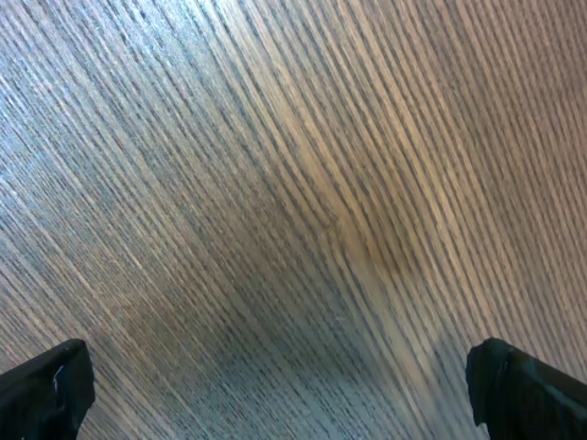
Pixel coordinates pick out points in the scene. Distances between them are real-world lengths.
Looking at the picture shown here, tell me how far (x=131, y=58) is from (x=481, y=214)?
0.333ft

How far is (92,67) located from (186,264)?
0.177 feet

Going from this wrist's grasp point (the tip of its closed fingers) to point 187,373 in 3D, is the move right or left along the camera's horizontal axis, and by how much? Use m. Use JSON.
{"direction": "left", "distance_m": 0.028}

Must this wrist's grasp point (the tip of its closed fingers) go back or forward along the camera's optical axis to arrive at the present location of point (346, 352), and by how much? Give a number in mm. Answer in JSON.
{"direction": "forward", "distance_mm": 23}

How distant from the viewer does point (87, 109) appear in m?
0.10

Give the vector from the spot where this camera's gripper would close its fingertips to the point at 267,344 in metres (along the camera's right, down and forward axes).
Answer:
(-0.005, 0.002, 0.019)

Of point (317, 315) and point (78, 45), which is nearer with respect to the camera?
point (78, 45)

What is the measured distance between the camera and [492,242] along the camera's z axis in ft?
0.38

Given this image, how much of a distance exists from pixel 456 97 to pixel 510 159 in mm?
24

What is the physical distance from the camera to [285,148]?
0.10m

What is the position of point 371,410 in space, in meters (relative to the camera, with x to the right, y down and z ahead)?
(0.024, 0.059, 0.123)

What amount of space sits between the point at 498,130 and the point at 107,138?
0.10m

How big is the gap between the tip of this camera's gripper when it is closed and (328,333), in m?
0.02

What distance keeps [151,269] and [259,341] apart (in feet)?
0.12

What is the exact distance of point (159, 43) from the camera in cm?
9.5

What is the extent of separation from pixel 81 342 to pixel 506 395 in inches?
3.74

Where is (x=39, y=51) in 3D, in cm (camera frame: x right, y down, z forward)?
(-6.0, -4.0, 9.2)

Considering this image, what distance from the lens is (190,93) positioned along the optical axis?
0.10m

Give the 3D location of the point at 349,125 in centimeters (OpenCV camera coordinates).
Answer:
(1.4, -2.5, 10.4)

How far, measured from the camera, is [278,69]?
9.9 cm

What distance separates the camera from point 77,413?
3.49 inches

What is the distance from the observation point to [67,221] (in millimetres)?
101

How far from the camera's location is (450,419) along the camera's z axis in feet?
0.42

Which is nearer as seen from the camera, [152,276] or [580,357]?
[152,276]
